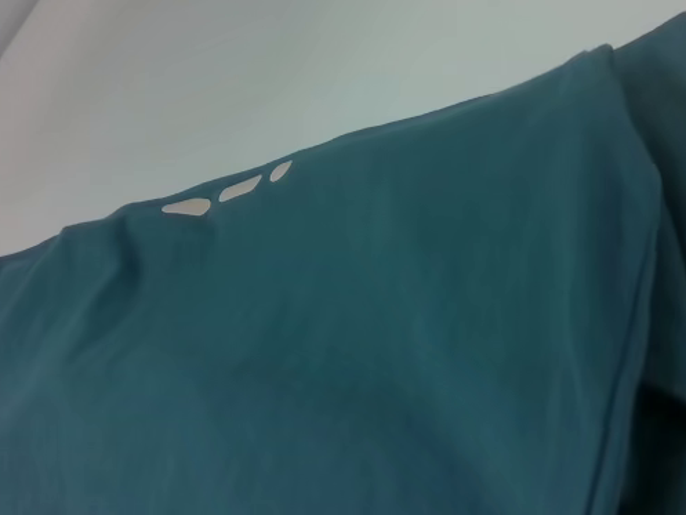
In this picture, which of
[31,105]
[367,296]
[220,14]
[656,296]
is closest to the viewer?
[656,296]

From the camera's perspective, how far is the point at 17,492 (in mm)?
413

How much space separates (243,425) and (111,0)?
710mm

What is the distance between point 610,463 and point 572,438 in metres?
0.013

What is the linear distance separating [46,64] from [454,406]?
30.93 inches

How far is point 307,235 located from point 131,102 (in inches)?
13.33

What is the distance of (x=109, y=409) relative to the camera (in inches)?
15.95

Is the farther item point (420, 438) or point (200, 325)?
point (200, 325)

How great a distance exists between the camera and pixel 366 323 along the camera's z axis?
327 mm

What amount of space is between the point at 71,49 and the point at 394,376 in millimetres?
721

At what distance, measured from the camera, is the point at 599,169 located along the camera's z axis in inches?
11.43

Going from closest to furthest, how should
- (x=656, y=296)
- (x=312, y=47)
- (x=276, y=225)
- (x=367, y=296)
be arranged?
(x=656, y=296) < (x=367, y=296) < (x=276, y=225) < (x=312, y=47)

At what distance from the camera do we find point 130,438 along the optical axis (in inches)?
14.81

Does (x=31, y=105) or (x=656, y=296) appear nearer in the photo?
(x=656, y=296)

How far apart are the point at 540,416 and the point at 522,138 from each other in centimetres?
12.6

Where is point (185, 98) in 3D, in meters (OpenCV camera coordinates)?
(-0.113, -0.115, 0.605)

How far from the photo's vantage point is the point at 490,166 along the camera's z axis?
0.335m

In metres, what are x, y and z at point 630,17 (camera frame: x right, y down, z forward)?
(0.119, -0.100, 0.344)

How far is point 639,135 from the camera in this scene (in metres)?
0.293

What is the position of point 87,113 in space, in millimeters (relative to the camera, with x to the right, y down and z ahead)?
(-220, -124, 727)

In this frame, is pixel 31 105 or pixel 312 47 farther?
pixel 31 105

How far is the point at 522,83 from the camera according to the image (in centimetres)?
35.5

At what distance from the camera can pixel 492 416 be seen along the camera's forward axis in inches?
10.26
